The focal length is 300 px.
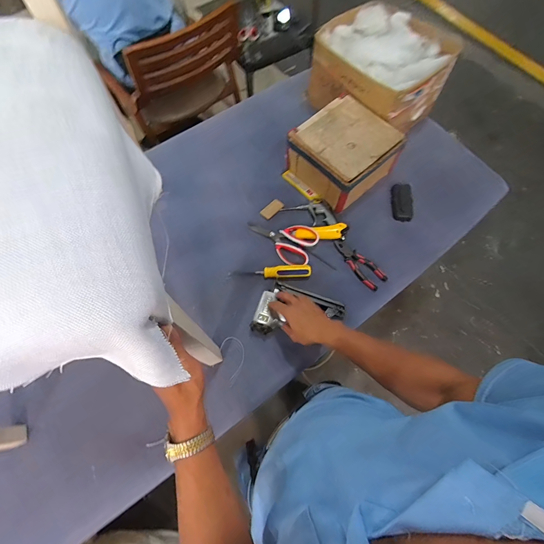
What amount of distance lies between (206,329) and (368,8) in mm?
1075

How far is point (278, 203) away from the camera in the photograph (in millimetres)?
832

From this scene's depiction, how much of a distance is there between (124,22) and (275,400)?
169.9 centimetres

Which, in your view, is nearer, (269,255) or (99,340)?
(99,340)

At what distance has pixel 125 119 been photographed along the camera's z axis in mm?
1562

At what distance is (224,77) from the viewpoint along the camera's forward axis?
152.0cm

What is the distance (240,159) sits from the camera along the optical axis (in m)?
0.86

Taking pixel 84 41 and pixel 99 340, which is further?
pixel 84 41

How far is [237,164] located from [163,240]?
11.80 inches

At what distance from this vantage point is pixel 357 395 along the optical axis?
1.741 feet

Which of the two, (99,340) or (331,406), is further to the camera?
(331,406)

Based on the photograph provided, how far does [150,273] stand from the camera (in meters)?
0.30

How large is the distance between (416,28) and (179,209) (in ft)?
2.65

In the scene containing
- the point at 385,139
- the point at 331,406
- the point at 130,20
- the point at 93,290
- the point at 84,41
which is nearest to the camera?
the point at 93,290

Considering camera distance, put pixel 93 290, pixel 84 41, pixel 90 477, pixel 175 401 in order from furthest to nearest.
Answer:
pixel 84 41, pixel 90 477, pixel 175 401, pixel 93 290

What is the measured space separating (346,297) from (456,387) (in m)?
0.33

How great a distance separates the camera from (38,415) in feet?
2.12

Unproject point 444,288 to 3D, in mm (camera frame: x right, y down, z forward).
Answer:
(854, 82, 1498)

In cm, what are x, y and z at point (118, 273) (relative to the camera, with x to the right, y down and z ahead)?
(-13.5, 0.1, 26.7)

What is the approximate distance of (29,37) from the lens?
36.7 cm

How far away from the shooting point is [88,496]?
1.960 ft

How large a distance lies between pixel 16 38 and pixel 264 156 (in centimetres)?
58.6

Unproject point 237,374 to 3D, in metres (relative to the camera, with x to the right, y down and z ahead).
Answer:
(-0.077, 0.232, 0.684)
